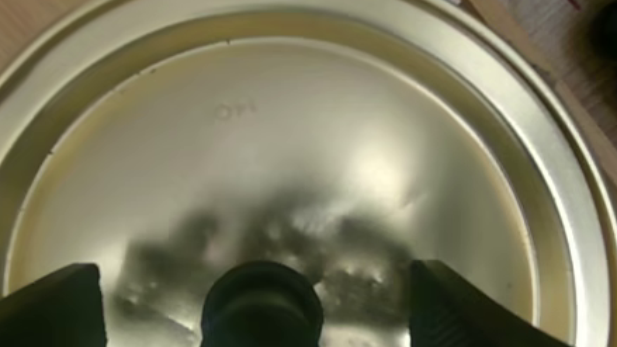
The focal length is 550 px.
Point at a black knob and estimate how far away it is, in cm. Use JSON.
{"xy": [262, 322], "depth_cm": 10.0}
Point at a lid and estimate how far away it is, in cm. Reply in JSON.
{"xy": [311, 115], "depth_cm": 13.4}
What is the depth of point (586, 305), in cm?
13.2
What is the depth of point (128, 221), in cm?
13.4
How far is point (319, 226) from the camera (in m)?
0.132
